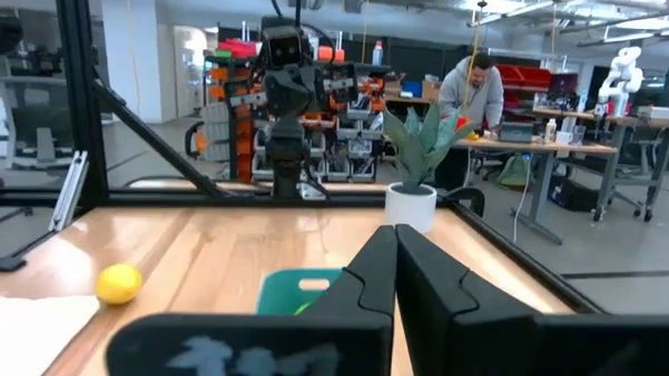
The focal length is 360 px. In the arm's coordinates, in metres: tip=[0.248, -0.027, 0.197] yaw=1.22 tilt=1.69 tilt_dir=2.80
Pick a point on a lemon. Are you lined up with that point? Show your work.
Lemon: pixel (119, 277)
Spot straight below the gripper: below the picture
Error right in the picture ≈ -0.263 m
Error up in the picture ≈ 0.254 m
Picture right, in the arm's axes = (cos(yaw), sin(yaw)) = (cos(1.22), sin(1.22)) = (0.344, 0.939)
Picture up, in the arm's axes = (-sin(yaw), cos(yaw)) = (-0.939, 0.344)
Move = error right * picture right + error up * picture up = -0.263 * (0.344, 0.939) + 0.254 * (-0.939, 0.344) = (-0.329, -0.160) m
Goal = tip + move = (0.248, -0.027) + (-0.329, -0.160) = (-0.081, -0.187) m
Distance to move = sqrt((-0.329)^2 + (-0.160)^2) = 0.366 m
Lined up (within 0.02 m)? 0.366 >= 0.02, so no
